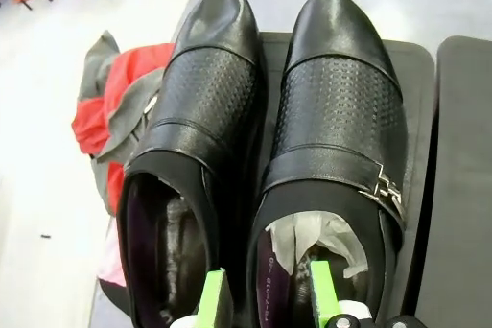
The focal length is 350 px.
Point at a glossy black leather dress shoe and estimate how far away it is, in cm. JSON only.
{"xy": [339, 150], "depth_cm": 17.5}
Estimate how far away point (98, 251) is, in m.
1.465
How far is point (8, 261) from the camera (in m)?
1.602
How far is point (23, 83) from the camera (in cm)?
206.7
